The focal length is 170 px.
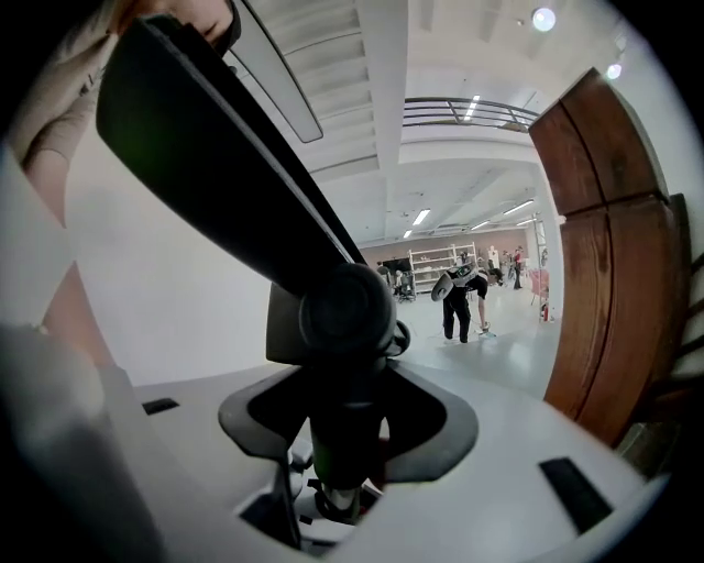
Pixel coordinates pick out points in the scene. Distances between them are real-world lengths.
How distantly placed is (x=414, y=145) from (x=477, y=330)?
3144 millimetres

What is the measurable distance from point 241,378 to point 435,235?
6.722 metres

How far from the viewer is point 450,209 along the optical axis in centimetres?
408.3

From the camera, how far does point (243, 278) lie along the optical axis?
1039 mm

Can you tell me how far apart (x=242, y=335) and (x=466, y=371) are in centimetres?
201.5

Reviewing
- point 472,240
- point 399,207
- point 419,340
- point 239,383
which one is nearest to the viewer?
point 239,383

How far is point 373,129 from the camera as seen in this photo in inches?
56.67

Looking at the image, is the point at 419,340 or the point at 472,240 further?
the point at 472,240

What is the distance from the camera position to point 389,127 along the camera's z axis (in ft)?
4.018

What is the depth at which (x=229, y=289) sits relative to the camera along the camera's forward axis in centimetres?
90.7

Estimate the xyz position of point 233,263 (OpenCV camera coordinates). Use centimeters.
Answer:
(-80.3, -9.0, 96.5)

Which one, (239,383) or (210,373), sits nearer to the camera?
(210,373)

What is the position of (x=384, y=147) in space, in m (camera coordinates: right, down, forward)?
(0.337, -1.448, 1.575)

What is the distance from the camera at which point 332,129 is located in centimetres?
137.9

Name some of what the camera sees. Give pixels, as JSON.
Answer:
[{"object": "black nozzle", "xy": [220, 166]}]

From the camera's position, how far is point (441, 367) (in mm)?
1558

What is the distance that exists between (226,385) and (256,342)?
376 mm

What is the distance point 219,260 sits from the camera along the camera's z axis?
853 mm
